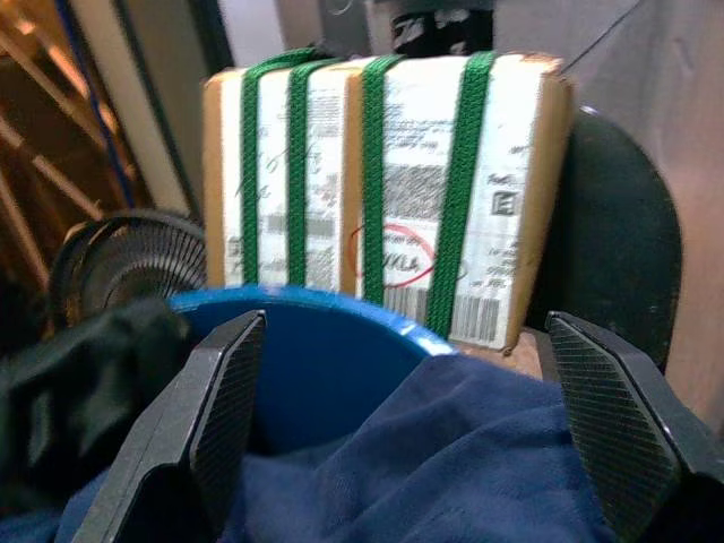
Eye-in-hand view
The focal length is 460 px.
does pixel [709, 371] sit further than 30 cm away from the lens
yep
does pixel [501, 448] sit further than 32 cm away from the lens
nope
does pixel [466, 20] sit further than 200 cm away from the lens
nope
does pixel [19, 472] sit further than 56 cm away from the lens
nope
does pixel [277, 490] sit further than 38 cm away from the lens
nope
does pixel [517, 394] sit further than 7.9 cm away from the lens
yep
